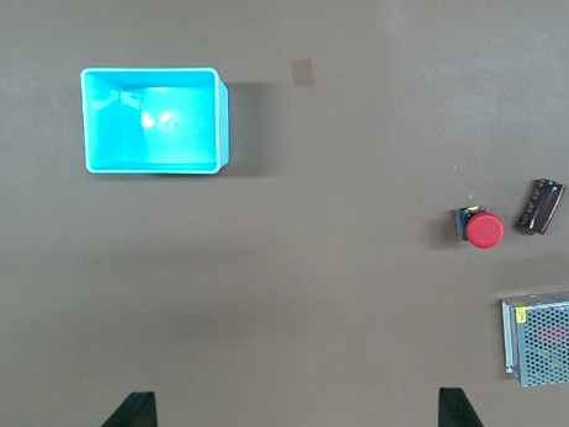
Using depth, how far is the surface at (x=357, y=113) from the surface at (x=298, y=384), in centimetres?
about 34.3 centimeters

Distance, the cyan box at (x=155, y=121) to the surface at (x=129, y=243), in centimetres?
about 15.2 centimeters

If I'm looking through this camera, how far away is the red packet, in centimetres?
not visible

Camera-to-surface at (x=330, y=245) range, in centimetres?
about 57.6 centimeters

